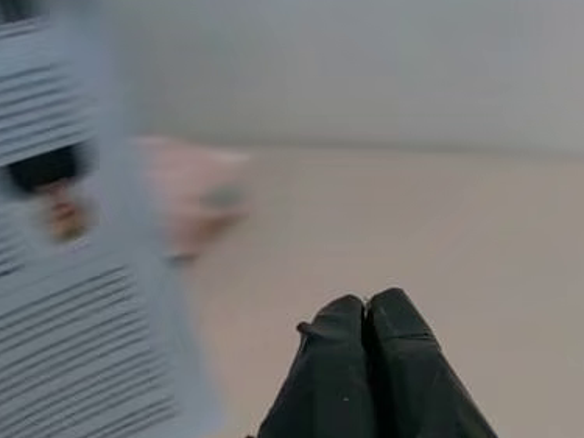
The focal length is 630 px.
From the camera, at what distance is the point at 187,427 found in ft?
0.921

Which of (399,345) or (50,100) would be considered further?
(50,100)

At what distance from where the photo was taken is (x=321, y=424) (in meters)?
0.069

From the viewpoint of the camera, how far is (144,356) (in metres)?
0.255

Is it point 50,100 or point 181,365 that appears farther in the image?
point 181,365

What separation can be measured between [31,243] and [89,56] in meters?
0.065

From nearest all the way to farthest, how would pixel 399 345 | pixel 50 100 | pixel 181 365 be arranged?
pixel 399 345
pixel 50 100
pixel 181 365

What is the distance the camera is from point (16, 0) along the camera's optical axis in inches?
7.50

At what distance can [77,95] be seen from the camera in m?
0.209

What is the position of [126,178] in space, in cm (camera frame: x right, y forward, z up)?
(-6.0, 22.9, 1.4)

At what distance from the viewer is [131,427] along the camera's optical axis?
0.851ft

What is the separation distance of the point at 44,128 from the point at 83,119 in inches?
0.52

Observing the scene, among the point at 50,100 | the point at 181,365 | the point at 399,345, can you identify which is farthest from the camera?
the point at 181,365

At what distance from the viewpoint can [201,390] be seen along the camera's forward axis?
0.280m

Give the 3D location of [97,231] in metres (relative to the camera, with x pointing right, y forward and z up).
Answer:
(-0.070, 0.229, -0.005)

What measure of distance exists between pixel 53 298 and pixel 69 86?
7.4 cm

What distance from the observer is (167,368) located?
0.265 meters

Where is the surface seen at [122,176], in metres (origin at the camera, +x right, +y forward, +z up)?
(-0.061, 0.228, 0.015)

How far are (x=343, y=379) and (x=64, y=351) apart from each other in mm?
181

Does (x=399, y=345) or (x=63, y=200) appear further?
(x=63, y=200)

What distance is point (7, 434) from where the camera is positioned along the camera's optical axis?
0.728 feet

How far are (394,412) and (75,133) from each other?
17.2 cm

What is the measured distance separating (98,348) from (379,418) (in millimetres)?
187
